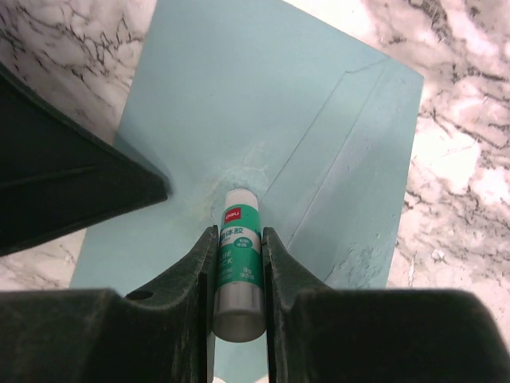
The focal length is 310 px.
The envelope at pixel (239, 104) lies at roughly 0.158 m from the camera.
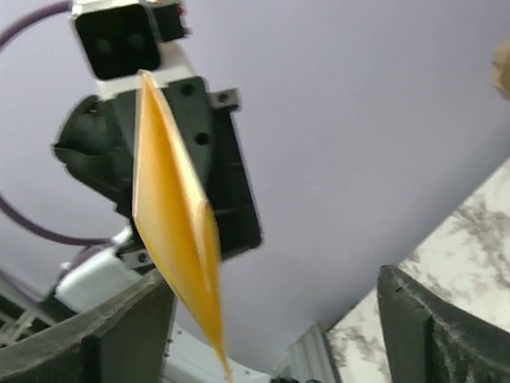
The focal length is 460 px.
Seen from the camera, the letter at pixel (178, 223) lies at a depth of 0.130 m.
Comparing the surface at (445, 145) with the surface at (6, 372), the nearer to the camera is the surface at (6, 372).
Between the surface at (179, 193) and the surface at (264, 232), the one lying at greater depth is the surface at (264, 232).
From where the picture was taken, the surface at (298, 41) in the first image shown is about 0.148 m away.
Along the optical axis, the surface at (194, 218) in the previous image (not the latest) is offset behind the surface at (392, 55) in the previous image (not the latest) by 0.028 m.
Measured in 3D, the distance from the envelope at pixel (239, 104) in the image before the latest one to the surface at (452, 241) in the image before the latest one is 0.144 m.
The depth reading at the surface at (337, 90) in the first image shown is 0.155 m.
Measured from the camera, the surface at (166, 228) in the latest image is 0.129 m away.
